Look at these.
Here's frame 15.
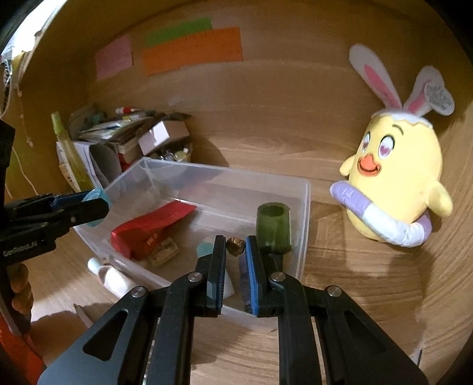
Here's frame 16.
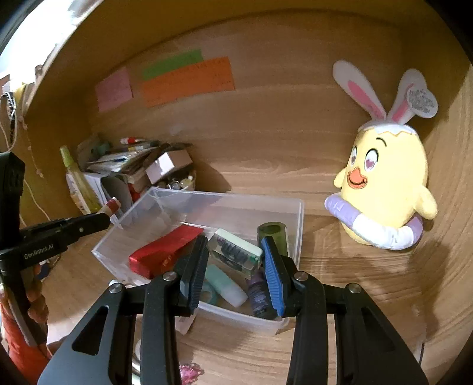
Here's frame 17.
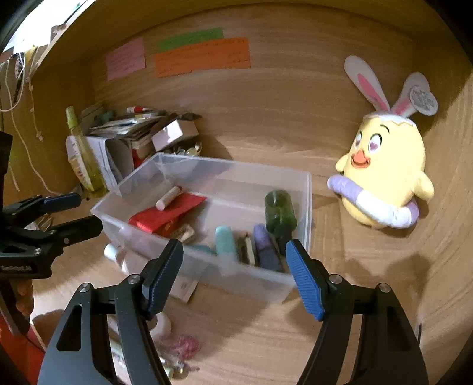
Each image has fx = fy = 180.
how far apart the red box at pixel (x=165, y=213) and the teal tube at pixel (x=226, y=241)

98mm

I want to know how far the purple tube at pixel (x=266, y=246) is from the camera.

206mm

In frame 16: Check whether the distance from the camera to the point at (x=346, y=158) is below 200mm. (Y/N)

N

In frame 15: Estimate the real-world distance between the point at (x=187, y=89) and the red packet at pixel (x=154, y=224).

248mm

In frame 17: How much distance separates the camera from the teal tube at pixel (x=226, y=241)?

226mm

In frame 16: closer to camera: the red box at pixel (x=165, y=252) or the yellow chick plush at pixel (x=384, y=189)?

the yellow chick plush

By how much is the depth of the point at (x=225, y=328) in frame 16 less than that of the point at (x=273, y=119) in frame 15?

114mm

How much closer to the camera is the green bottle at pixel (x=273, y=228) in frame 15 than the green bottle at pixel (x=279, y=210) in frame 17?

34mm

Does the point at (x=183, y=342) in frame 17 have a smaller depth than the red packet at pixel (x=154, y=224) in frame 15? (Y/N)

Y

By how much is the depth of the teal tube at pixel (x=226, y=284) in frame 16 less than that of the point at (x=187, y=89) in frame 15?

86mm

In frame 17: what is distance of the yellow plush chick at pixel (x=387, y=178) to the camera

170mm

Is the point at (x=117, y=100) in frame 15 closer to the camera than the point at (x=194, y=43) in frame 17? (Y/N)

N

